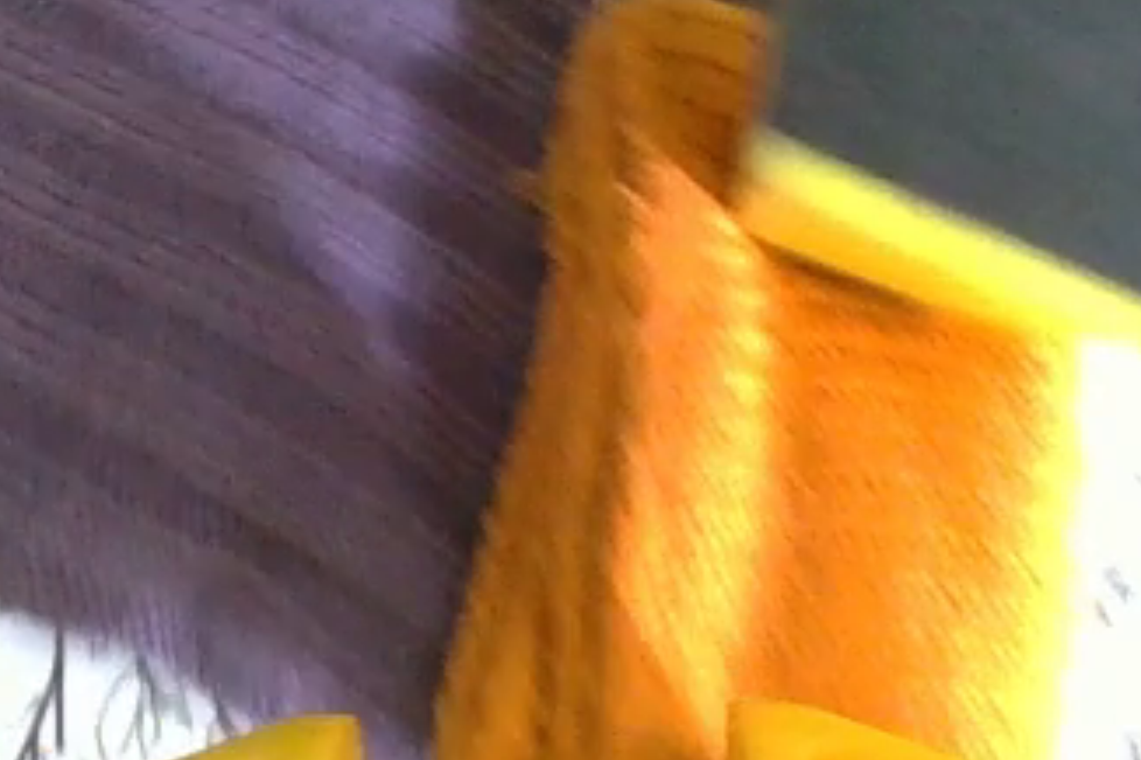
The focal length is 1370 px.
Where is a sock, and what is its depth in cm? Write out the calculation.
Position in the image: (792, 485)
Edge pixels: (514, 439), (1067, 548)
Size in the image = sqrt((1067 - 514)**2 + (548 - 439)**2) = 564 px
True size ~ 4.4 cm
Depth = focal length * true size / size in the image = 1370 * 4.4 / 564 = 10.7 cm
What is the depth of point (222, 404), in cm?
11.5
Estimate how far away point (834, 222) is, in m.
0.094
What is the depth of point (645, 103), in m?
0.107
